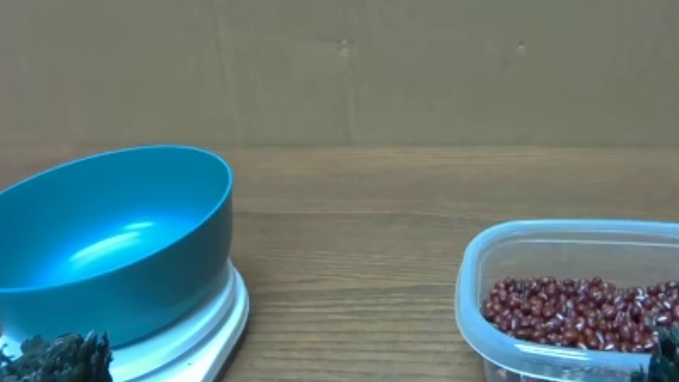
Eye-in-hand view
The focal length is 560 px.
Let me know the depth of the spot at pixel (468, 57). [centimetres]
Roughly 57.5 cm
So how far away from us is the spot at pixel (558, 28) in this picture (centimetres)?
Roughly 53.7 cm
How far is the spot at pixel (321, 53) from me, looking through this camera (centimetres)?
Roughly 61.6 cm
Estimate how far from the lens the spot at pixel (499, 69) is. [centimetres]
Roughly 57.2 cm
